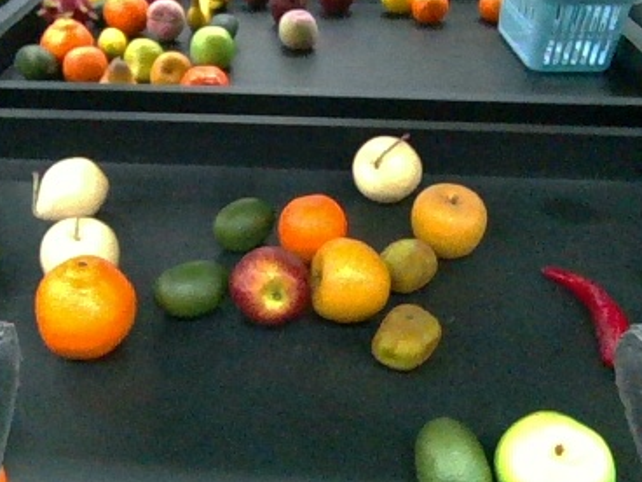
Operator: distance from camera to pixel x=170, y=30 in cm? Tell me briefly.
Robot: 143.4 cm or so.
Operator: In terms of distance to the camera, which is greater: pixel x=149, y=383 or pixel x=81, y=163? Answer in a sentence.
Robot: I think pixel x=81, y=163.
Operator: camera to pixel x=53, y=248 distance pls
[cm] Answer in a sentence.
Robot: That's 72.6 cm.
Operator: Is pixel x=545, y=453 more than 92 cm from where the picture was taken?
Robot: No
Operator: Is pixel x=517, y=276 more in the foreground than pixel x=517, y=456?
Robot: No
Operator: Can you estimate how far pixel x=170, y=30 is from pixel x=517, y=456 in cm? Tell me briefly.
Robot: approx 117.5 cm
